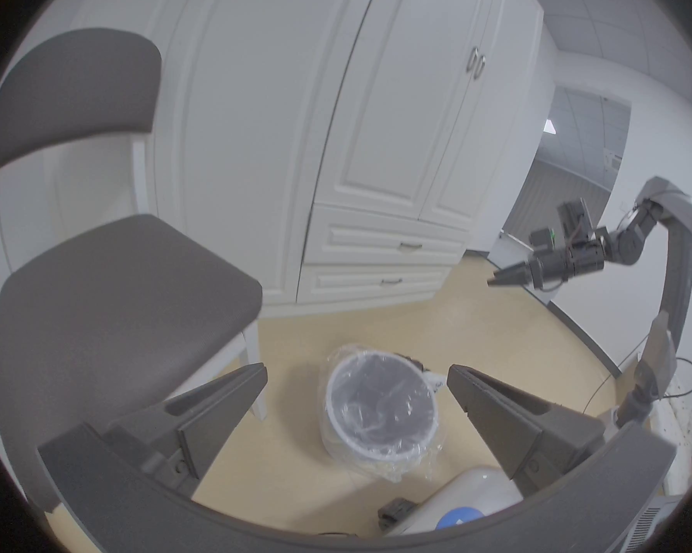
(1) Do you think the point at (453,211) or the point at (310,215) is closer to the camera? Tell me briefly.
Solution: The point at (310,215) is nearer the lens.
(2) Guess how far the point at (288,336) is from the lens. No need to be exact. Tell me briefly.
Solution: It's roughly 691mm from the lens.
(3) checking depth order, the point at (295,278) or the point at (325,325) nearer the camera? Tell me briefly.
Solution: The point at (295,278).
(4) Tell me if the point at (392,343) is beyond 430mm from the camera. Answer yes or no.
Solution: yes
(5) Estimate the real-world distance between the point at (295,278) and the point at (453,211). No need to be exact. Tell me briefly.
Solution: My estimate is 685mm.
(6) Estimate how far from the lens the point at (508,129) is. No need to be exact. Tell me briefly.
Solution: Looks like 569mm.
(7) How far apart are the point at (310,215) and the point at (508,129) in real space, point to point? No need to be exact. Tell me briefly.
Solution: Close to 917mm.
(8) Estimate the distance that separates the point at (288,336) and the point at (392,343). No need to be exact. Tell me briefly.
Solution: 409mm or so.
